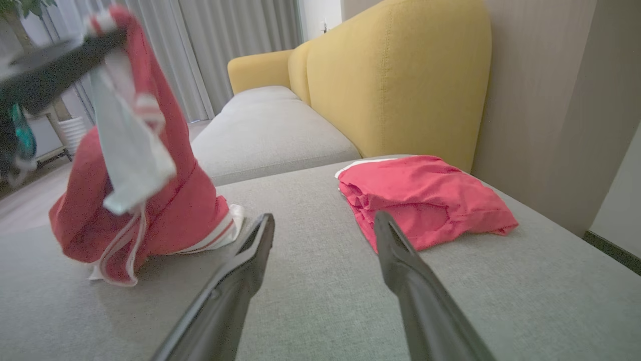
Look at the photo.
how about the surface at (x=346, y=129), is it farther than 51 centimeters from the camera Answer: Yes
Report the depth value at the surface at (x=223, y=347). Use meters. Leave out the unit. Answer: 0.061
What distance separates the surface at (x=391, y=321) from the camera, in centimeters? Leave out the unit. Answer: 19.7
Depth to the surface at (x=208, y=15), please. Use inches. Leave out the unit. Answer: 117.1
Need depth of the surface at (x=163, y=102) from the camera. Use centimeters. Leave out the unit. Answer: 20.2
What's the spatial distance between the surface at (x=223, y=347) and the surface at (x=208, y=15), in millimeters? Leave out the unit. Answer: 3966
